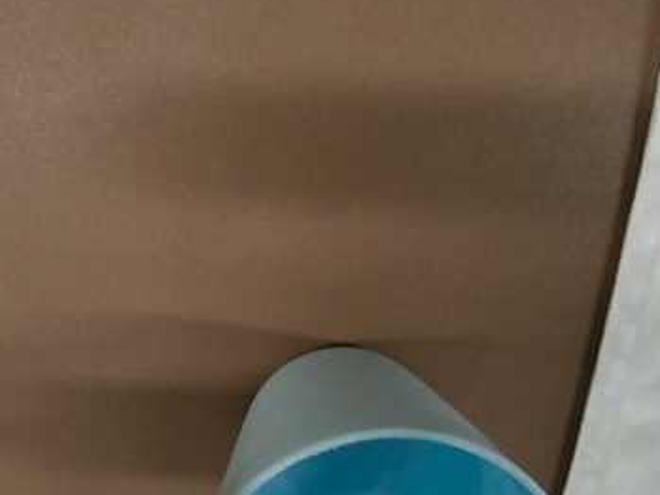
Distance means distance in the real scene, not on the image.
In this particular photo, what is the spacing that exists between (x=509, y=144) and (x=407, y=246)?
40 millimetres

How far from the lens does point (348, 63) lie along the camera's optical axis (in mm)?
205

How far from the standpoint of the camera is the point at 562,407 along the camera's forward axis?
0.749ft

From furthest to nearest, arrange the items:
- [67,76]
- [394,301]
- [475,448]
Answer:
[394,301] > [67,76] > [475,448]

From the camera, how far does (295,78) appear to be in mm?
204

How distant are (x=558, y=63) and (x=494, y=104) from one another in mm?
21

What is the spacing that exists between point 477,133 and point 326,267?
5.7 centimetres

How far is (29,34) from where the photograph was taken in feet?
0.639

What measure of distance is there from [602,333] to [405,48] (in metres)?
0.103

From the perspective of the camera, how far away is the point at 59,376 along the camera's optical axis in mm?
211

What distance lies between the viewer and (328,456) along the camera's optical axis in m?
0.224

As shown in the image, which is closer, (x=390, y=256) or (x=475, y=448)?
(x=475, y=448)

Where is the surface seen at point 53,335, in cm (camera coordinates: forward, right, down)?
(20.9, -8.1, 2.6)

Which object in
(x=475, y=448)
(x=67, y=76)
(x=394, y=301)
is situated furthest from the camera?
(x=394, y=301)

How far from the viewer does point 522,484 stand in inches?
6.12

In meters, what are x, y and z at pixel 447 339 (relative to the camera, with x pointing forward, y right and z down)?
(0.221, 0.034, 0.027)

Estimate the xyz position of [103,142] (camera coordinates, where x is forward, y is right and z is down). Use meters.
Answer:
(0.201, -0.064, -0.029)

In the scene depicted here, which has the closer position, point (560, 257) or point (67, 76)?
point (67, 76)

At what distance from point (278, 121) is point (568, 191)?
8.5 centimetres

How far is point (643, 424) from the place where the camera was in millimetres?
230

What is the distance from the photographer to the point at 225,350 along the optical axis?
0.705ft

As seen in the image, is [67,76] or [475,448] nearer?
[475,448]

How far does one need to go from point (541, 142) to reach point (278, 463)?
0.412 ft
